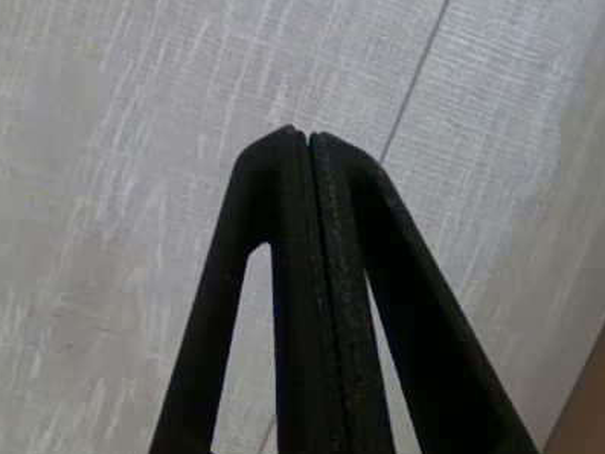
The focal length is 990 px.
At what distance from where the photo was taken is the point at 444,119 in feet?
1.171

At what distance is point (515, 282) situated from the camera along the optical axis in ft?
1.276

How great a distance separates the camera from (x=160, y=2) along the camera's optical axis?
32.4cm

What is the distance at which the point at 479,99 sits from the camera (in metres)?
0.356

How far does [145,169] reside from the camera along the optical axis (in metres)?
0.344

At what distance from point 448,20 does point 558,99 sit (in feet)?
0.170

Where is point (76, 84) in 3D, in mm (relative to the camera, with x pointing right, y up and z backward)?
(-77, 49, -331)

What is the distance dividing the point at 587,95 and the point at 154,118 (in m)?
0.155

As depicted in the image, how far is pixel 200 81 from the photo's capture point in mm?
337

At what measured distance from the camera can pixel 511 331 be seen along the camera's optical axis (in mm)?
395

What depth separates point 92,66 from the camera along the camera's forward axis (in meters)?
0.329

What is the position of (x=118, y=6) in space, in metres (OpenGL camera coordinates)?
(-0.062, 0.073, -0.323)

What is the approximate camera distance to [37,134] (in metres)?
0.333

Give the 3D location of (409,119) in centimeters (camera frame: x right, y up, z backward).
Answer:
(3.7, 3.8, -35.5)
